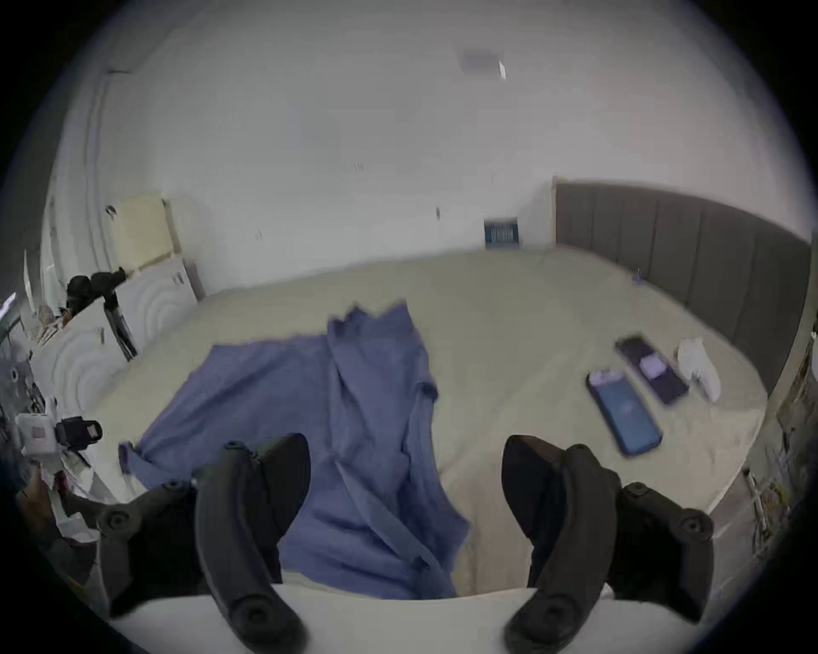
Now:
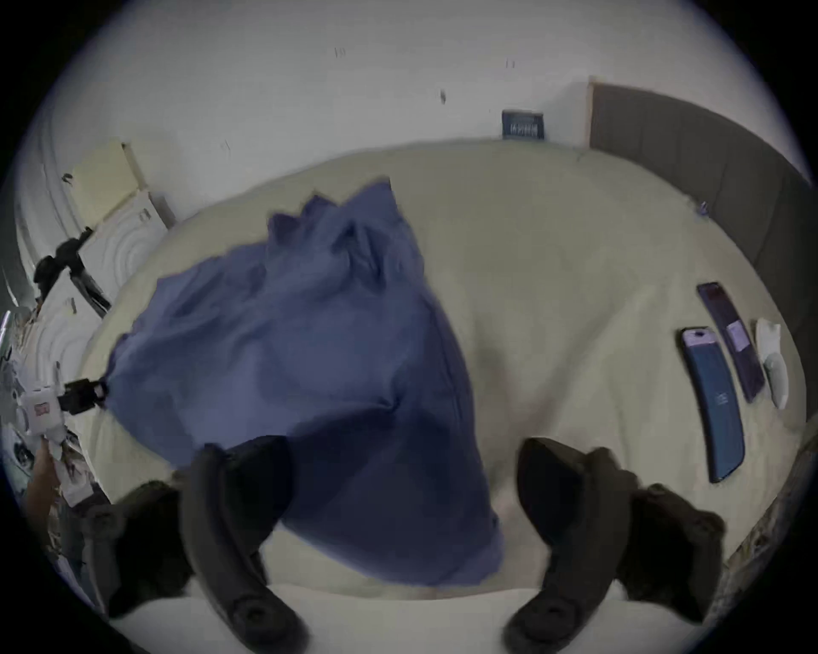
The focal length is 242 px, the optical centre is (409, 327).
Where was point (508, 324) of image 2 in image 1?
[475, 375]
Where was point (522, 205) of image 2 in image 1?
[489, 309]
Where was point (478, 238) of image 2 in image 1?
[460, 334]
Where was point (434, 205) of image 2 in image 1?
[434, 313]
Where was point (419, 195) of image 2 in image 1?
[424, 306]
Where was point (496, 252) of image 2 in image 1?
[470, 341]
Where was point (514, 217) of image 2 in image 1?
[482, 319]
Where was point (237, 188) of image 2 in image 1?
[266, 277]
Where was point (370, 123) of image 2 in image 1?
[381, 237]
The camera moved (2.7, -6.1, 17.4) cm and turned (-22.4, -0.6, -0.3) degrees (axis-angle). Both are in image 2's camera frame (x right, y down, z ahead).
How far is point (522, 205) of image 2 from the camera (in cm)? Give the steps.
Same point in image 1: (489, 309)
Lens distortion: too large to triangulate
Depth ≈ 27.4 cm
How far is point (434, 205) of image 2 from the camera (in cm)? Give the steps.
Same point in image 1: (434, 313)
Lens distortion: too large to triangulate
Depth ≈ 30.0 cm
